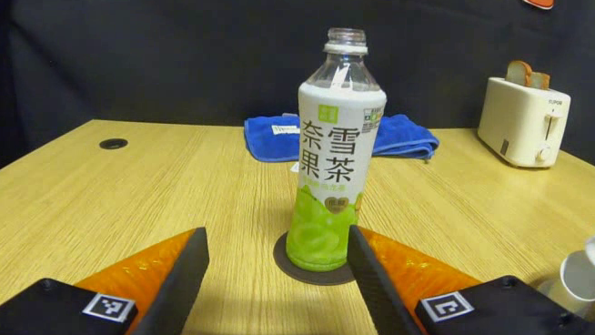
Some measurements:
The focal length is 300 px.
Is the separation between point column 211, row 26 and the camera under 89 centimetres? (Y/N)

Y

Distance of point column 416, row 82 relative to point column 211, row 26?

47.8 centimetres

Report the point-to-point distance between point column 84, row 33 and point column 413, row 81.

79.4 centimetres

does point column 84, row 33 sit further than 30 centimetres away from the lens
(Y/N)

Y

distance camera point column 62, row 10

43.2 centimetres

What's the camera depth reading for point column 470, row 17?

50.3 centimetres

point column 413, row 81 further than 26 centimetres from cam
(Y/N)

Y

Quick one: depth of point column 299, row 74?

59.6 centimetres

